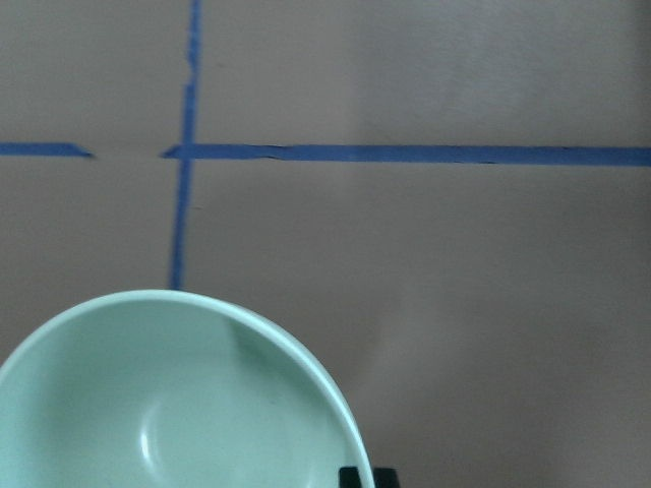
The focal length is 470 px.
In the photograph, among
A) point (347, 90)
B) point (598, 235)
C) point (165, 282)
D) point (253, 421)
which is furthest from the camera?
point (165, 282)

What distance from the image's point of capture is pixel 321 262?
12.18 inches

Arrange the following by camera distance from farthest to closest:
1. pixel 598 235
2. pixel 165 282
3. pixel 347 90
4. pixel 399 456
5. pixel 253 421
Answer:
1. pixel 165 282
2. pixel 347 90
3. pixel 399 456
4. pixel 598 235
5. pixel 253 421

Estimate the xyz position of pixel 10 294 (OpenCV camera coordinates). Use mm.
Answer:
(-260, 43, 385)

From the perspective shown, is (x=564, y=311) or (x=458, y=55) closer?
(x=564, y=311)

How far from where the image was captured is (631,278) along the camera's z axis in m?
0.258

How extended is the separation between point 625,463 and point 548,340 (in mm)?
74

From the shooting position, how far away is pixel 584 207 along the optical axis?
0.877ft

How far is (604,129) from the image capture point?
0.267 meters

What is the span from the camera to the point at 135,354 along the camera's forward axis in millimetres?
192

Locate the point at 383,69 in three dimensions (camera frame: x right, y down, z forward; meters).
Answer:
(0.037, -0.113, 0.307)

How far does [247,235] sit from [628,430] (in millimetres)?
253

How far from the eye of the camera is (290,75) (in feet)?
1.070

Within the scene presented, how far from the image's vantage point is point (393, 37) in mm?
307

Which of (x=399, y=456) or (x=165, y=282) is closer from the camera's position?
(x=399, y=456)

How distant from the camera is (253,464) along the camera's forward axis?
0.194m

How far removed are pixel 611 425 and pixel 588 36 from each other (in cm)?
22.1

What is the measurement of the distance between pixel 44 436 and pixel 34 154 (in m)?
0.279

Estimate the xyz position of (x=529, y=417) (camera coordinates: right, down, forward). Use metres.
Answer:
(0.115, 0.100, 0.267)

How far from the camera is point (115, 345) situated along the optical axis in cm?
18.9

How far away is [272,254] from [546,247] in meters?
0.171

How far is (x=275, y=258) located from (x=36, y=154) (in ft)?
0.755

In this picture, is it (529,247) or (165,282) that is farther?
(165,282)
